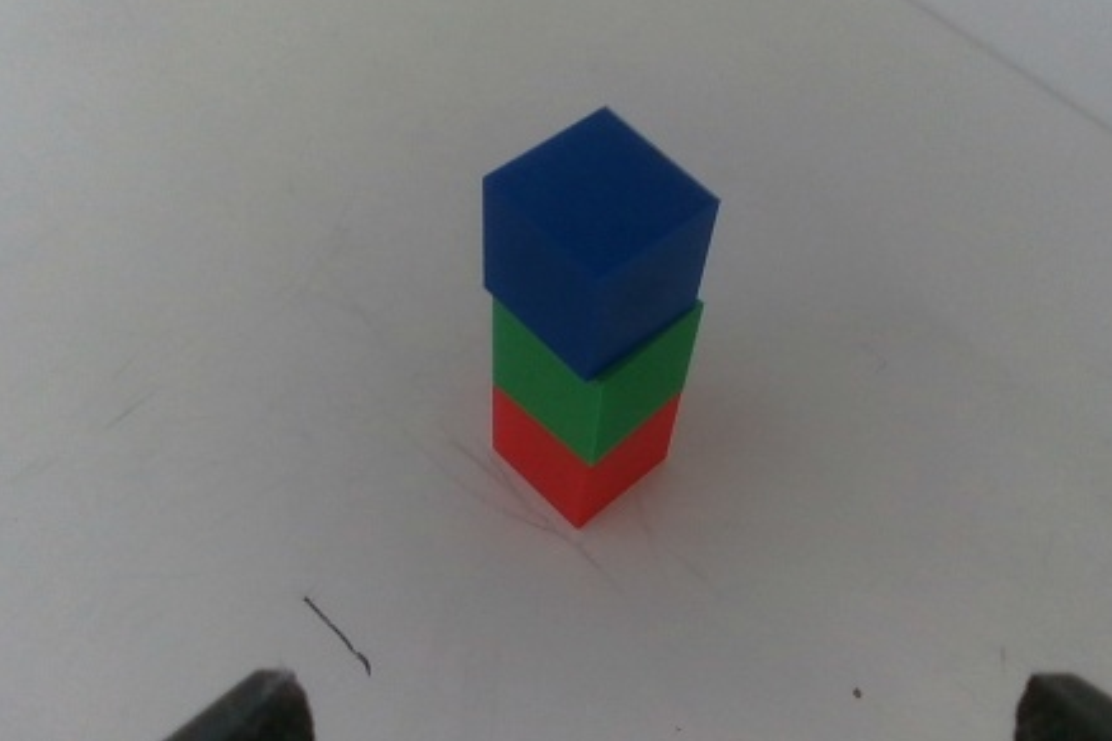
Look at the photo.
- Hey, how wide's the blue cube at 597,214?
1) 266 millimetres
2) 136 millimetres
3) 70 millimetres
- 3) 70 millimetres
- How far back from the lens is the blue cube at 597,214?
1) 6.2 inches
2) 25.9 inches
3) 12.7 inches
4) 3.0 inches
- 3) 12.7 inches
